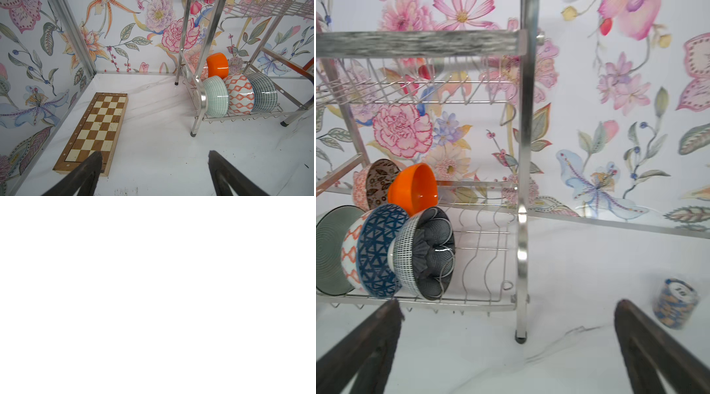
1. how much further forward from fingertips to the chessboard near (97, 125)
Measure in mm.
191 mm.
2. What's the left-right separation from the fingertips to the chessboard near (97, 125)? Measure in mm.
Left: 170 mm.
